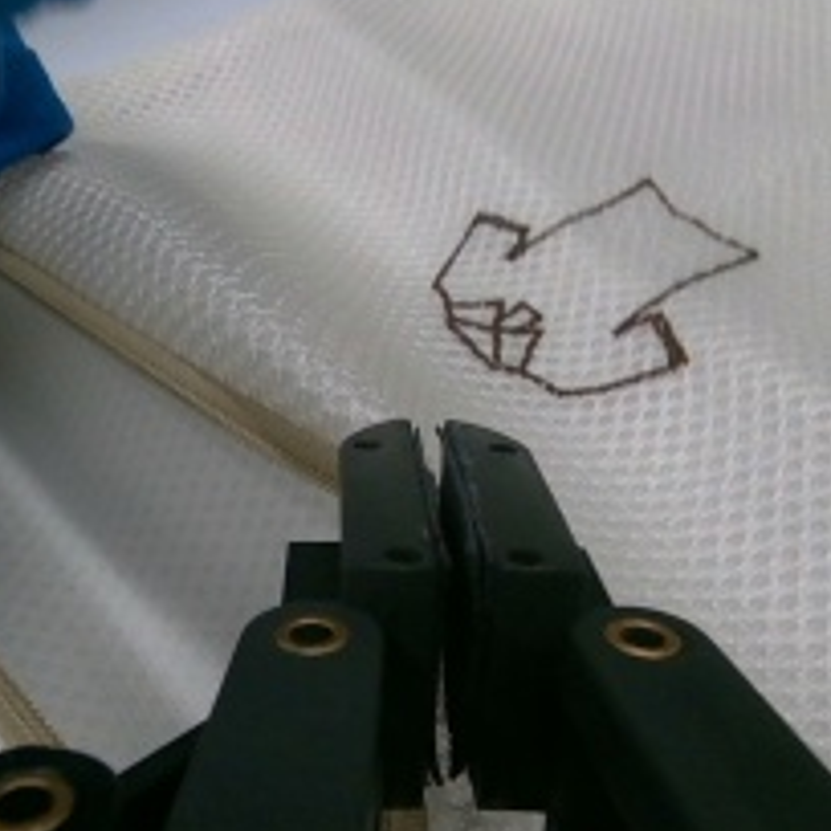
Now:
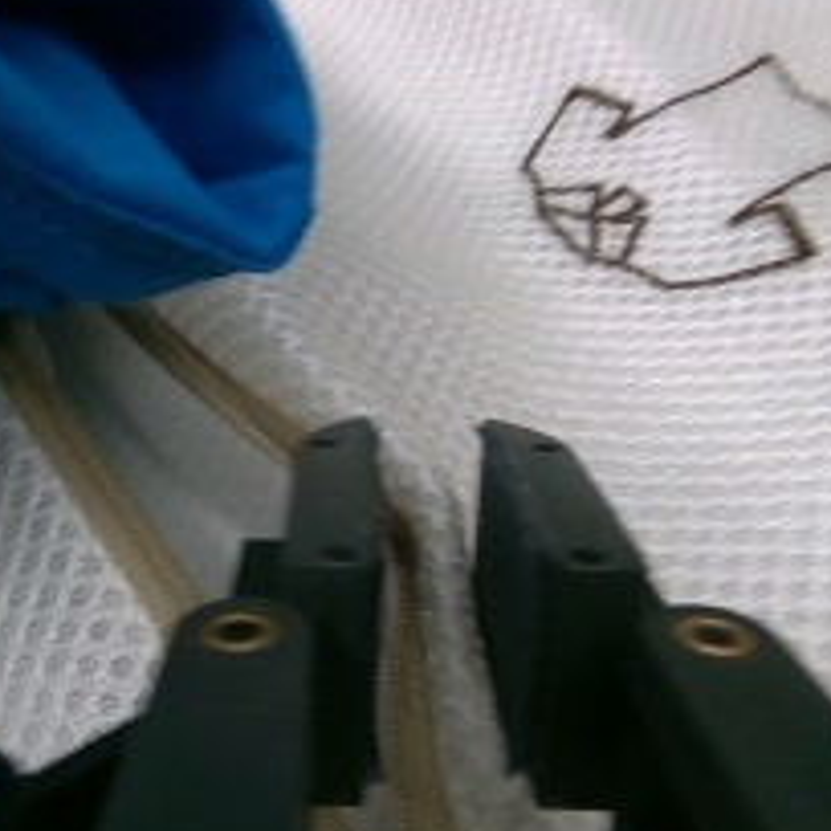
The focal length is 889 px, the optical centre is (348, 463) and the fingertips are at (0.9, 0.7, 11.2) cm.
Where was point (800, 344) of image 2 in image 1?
[673, 448]
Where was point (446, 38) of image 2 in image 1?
[367, 171]
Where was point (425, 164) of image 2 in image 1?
[347, 281]
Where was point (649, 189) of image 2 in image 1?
[545, 304]
